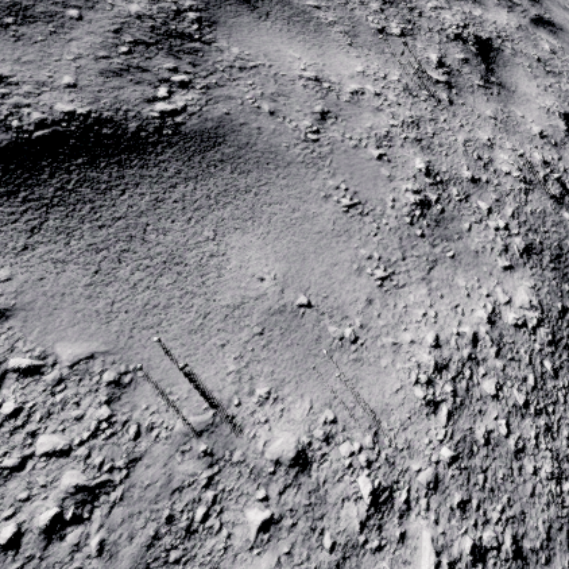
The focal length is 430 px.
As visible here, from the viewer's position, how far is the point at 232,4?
92.1 inches

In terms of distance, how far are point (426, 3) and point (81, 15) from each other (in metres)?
2.93

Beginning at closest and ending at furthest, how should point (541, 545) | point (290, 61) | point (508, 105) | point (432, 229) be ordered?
point (541, 545) < point (432, 229) < point (290, 61) < point (508, 105)

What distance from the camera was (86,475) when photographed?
44.0 inches

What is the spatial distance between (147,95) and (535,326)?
1.98 metres

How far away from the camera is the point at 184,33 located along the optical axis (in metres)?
2.06

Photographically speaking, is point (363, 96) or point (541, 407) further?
point (363, 96)

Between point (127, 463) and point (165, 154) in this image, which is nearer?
point (127, 463)

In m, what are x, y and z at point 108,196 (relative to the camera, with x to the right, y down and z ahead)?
(-0.57, -0.30, 1.50)

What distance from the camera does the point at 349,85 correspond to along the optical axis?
7.76ft

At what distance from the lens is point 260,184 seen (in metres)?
1.76

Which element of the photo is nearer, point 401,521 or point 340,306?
point 401,521

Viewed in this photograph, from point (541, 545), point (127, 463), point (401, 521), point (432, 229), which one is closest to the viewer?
point (127, 463)

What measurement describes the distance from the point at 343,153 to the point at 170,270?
3.49ft

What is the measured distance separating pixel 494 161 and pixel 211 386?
224 cm

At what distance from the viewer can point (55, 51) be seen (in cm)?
173

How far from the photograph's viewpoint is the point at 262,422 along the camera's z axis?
1301 millimetres

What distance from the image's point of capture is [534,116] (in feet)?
10.2

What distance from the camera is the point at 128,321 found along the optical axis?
132cm

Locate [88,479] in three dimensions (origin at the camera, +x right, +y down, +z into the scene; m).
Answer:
(-0.45, 0.45, 1.11)

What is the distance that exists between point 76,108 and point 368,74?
166 cm

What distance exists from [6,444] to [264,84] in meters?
1.76

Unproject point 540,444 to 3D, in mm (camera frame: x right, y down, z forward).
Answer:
(975, 608, 1579)
